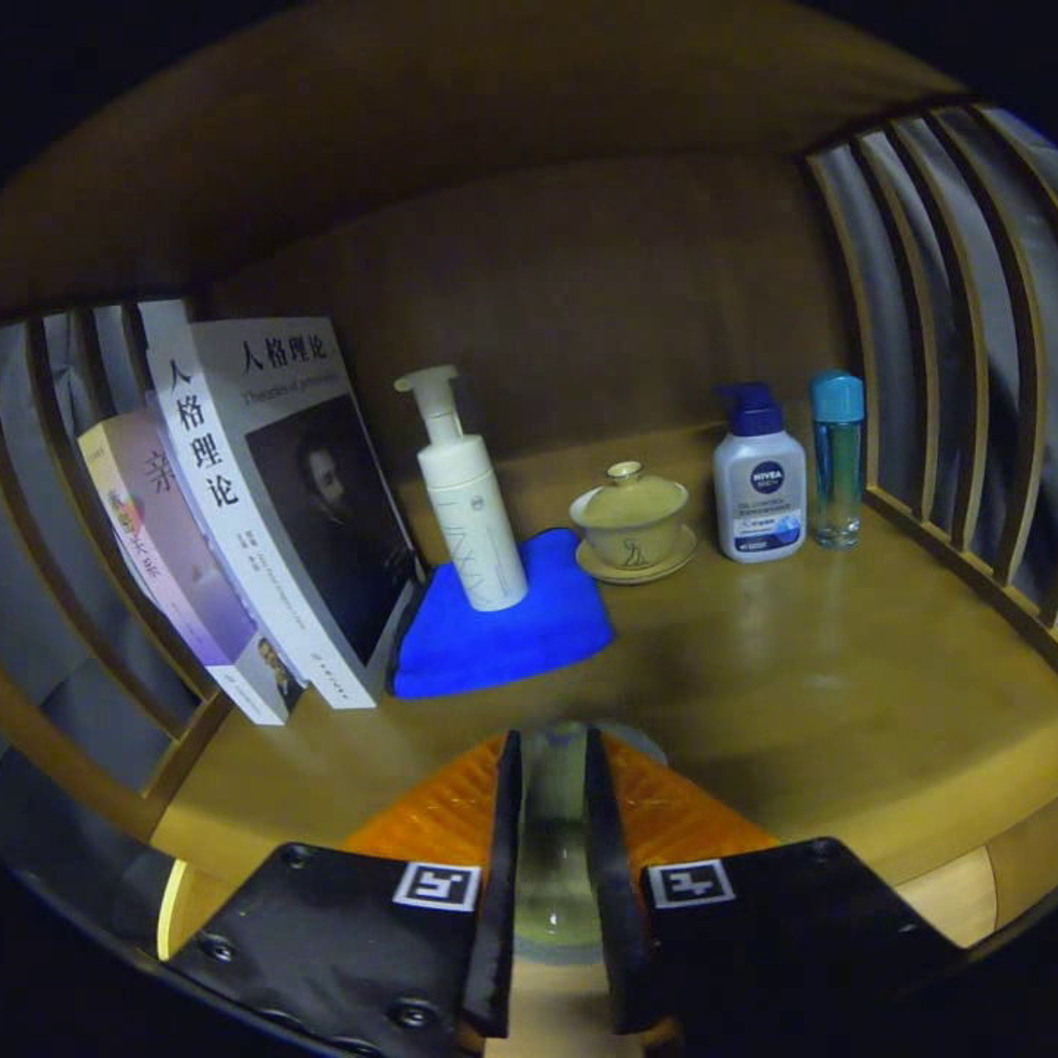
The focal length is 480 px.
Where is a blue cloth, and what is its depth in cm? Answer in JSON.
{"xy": [469, 648], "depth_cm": 27.5}
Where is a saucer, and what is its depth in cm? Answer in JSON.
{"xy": [594, 563], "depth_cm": 34.2}
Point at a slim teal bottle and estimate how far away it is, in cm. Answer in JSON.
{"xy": [835, 387], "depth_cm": 25.1}
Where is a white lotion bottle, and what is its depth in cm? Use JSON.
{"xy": [457, 468], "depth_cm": 27.9}
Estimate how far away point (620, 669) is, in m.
0.262
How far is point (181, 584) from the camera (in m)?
0.206
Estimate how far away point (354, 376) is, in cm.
34.4
